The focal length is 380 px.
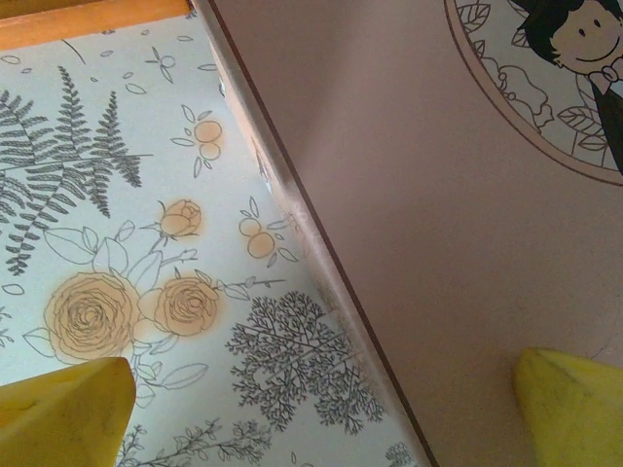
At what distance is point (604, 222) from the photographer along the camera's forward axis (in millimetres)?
104

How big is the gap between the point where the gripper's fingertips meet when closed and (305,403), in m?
0.086

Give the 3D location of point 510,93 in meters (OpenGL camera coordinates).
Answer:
(0.055, 0.039, -0.105)

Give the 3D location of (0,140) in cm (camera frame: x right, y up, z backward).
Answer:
(-14.6, 4.4, -17.5)

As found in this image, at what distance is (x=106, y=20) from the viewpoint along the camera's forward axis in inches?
7.14

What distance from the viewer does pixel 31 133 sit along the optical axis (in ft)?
0.578

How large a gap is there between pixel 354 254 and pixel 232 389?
10.6 cm

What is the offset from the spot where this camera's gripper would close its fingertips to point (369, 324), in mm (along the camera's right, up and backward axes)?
(12, 12, -2)

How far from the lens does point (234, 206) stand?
180 mm

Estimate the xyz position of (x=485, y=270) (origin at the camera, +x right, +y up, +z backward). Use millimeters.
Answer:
(45, -10, -99)

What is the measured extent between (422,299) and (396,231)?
0.061ft

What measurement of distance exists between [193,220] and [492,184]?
129mm

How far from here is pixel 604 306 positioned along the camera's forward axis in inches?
3.99

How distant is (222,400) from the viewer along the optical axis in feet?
0.545

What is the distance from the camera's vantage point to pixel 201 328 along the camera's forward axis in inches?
6.69

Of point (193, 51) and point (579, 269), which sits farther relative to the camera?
point (193, 51)

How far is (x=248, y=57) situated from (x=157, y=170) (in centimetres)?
10.0

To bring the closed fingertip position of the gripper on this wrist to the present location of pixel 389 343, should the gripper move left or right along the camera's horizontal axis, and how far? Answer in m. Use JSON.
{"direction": "right", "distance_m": 0.017}

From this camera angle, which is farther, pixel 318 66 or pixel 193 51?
pixel 193 51

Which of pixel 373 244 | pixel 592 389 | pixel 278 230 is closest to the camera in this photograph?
pixel 592 389

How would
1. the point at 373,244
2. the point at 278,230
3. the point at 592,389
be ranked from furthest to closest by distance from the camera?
1. the point at 278,230
2. the point at 373,244
3. the point at 592,389

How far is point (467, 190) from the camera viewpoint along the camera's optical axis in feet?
0.332

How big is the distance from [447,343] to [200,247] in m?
0.119

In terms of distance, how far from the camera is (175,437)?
6.39 inches

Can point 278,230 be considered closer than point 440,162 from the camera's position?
No

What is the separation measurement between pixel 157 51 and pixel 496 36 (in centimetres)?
15.7

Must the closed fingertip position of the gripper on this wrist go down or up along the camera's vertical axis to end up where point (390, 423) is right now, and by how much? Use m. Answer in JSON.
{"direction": "down", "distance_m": 0.052}
